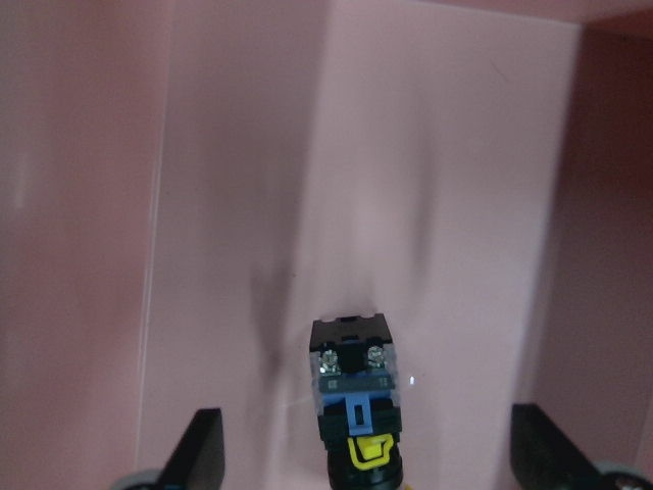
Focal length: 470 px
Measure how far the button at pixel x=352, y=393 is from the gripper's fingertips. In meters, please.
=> Close to 0.009 m.
